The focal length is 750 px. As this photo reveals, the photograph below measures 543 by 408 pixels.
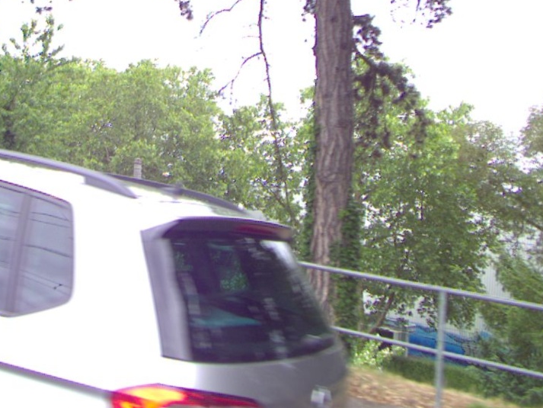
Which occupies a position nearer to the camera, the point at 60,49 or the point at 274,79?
the point at 274,79

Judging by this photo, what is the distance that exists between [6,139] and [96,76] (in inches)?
1393

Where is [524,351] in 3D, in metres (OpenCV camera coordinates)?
(5.17, 2.96, 17.65)

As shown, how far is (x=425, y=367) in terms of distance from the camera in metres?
48.4

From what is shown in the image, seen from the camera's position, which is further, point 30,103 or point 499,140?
point 499,140

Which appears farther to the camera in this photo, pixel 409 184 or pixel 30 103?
pixel 409 184

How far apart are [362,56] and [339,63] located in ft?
9.10

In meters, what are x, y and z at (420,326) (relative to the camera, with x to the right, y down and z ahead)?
(10.38, 8.50, 59.01)

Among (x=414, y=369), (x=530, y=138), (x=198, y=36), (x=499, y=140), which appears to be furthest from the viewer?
(x=414, y=369)

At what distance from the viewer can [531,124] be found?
39074mm

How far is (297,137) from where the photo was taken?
4892 cm

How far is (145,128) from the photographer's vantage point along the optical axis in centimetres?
5177

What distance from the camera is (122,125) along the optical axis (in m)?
53.0

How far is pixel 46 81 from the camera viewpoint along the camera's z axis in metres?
23.9

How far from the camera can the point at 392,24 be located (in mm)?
12677

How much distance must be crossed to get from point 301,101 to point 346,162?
37.6m

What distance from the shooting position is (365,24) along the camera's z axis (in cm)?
1263

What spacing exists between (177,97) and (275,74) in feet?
145

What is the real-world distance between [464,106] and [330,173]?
3851 centimetres

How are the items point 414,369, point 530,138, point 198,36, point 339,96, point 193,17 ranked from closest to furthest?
point 339,96 < point 198,36 < point 193,17 < point 530,138 < point 414,369

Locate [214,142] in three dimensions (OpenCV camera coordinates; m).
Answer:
(-4.00, -4.08, 52.33)

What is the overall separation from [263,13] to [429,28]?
2.70 m

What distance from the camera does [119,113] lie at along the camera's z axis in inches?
2053
